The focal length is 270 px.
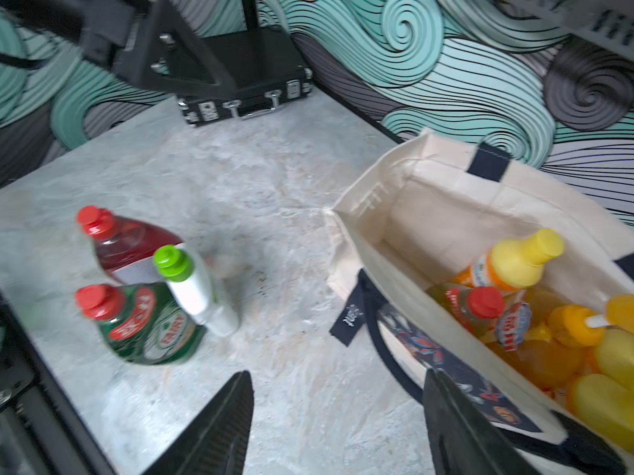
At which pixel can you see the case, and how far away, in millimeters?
[274, 54], 652 millimeters

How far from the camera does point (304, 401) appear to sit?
1.299 ft

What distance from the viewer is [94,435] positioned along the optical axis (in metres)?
0.378

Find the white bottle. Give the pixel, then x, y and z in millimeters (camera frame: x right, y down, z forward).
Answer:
(200, 296), at (-129, 62, 308)

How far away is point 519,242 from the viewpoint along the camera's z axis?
269 millimetres

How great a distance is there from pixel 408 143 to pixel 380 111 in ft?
1.382

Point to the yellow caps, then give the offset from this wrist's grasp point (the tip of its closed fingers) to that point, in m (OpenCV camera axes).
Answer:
[521,256], offset (0.204, -0.031, 0.167)

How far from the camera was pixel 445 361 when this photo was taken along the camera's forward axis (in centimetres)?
24.1

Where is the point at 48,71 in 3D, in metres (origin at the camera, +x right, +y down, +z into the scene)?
(-0.514, -0.297, 0.542)

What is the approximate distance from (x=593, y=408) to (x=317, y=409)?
0.309 m

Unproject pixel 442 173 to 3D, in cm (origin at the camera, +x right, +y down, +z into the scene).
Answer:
(15.0, -7.1, 30.8)

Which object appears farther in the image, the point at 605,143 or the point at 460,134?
the point at 460,134

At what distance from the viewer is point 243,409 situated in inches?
3.67

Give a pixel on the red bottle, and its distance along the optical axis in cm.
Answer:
(126, 246), 31.8 cm

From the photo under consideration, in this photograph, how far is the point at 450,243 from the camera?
0.388 metres

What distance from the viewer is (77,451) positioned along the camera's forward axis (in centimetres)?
37.0

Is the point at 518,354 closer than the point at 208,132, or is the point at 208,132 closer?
the point at 518,354

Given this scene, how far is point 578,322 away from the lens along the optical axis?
0.226 meters

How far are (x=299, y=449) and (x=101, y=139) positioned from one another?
2.237 ft

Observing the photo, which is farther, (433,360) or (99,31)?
(433,360)

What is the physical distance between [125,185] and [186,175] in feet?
0.370
